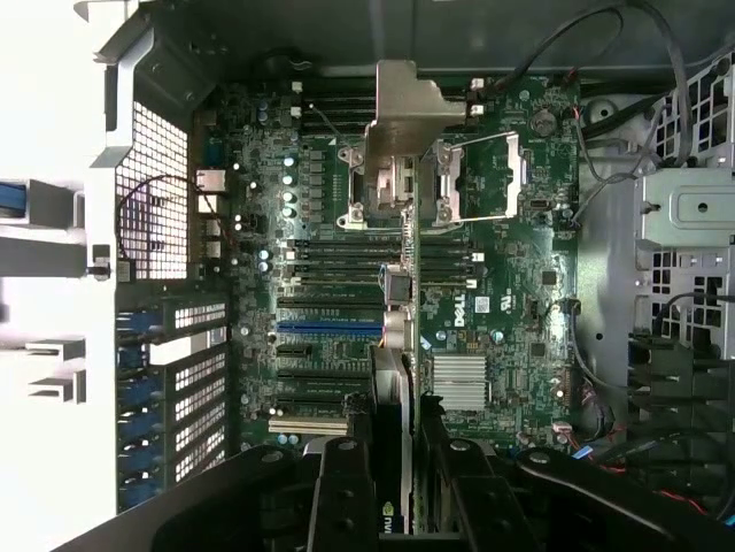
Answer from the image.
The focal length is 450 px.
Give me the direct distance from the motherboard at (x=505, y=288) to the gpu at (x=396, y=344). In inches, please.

9.3 in

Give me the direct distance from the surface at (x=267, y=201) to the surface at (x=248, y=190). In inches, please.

0.7 in

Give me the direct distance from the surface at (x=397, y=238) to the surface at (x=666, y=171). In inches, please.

7.4 in

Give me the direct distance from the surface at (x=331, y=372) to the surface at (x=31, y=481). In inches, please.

12.1 in

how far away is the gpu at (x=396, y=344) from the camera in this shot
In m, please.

The depth is 0.152 m.

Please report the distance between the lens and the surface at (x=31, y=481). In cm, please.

Maybe 41.9 cm.

